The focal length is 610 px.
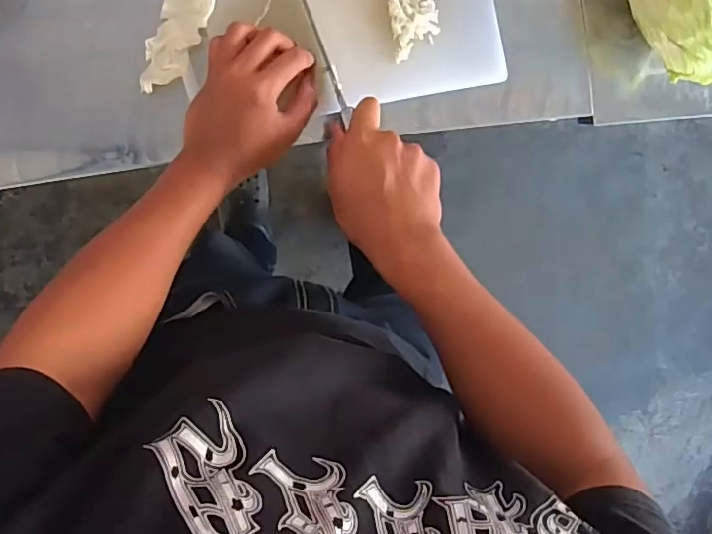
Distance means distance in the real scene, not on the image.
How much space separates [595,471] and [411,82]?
371 millimetres

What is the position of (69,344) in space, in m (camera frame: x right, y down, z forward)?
(-0.176, 0.052, 0.346)

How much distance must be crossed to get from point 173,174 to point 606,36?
1.618ft

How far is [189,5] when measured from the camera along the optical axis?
1.578ft

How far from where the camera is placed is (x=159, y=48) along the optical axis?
0.49 m

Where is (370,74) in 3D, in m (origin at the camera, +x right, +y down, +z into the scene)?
(0.015, -0.173, 0.531)

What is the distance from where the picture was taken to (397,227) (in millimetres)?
464

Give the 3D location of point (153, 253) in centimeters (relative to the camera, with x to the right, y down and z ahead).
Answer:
(-14.8, -0.8, 42.7)

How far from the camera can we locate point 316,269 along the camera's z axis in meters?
1.39

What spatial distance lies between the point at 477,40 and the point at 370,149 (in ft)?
0.58

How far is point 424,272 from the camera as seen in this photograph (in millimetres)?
447

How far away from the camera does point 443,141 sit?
4.574ft

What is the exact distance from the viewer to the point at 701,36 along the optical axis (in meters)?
0.48

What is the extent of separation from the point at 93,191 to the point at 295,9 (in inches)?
36.85

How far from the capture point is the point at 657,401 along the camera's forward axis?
1718 mm

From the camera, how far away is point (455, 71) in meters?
0.55
